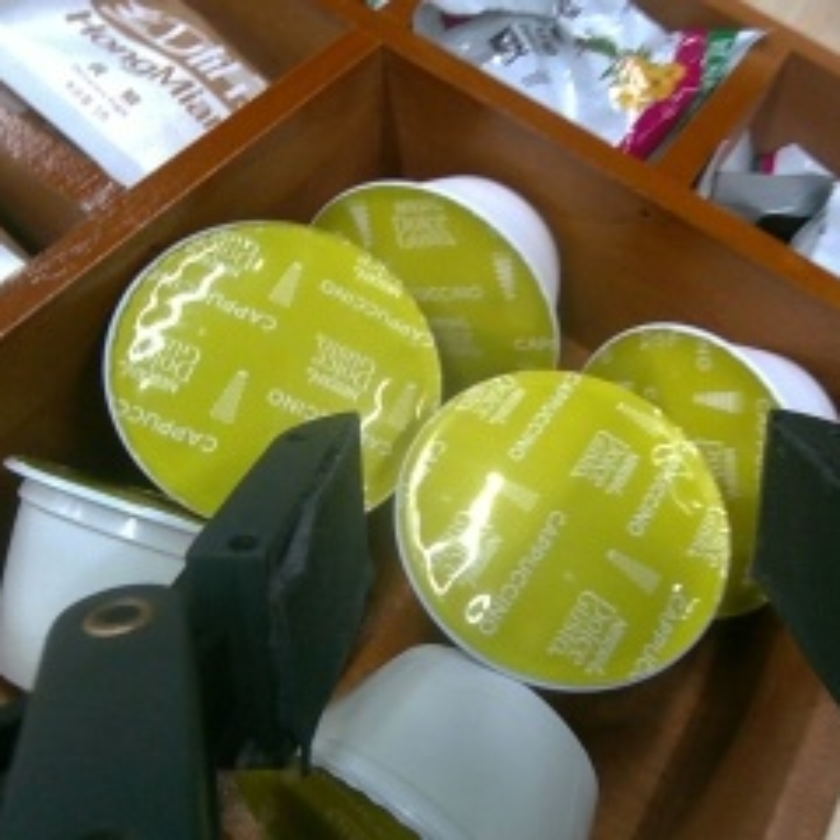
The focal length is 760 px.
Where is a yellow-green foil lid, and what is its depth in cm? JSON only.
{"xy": [558, 509], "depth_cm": 11.5}
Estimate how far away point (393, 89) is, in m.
0.152
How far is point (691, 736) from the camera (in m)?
0.137
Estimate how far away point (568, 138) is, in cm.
14.2
